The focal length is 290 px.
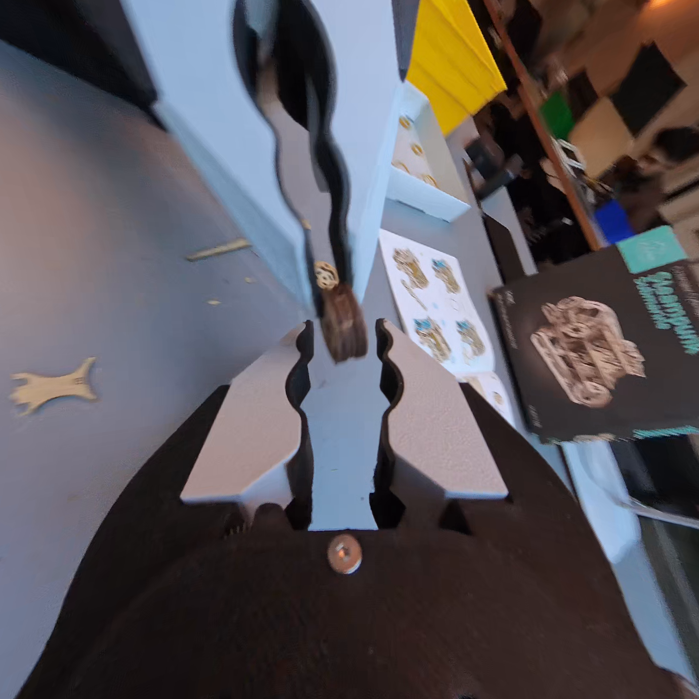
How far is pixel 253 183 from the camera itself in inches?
2.97

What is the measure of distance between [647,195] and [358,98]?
8.682 ft

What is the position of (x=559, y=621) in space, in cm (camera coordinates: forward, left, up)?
(4.3, -3.1, -4.0)

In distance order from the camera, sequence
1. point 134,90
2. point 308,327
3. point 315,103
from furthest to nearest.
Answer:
point 134,90 → point 308,327 → point 315,103

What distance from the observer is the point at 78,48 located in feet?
0.524

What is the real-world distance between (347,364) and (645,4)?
328.93 inches

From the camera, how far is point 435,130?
419 mm

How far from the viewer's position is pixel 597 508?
379mm

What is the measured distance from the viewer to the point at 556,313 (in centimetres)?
34.3

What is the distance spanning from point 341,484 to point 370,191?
166 mm

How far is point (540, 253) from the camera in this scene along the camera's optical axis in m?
1.656

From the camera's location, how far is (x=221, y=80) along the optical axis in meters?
0.069

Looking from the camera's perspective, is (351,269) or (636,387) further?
(636,387)

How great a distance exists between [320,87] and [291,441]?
99 millimetres

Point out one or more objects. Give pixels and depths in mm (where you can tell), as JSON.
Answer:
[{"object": "small pale wooden wheel", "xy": [325, 274]}, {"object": "thin wood strip", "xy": [219, 249], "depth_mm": 186}]

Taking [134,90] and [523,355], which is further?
[523,355]

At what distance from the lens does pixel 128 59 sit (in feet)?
0.210

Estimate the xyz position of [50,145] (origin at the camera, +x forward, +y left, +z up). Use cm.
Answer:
(15.0, 15.3, 10.4)
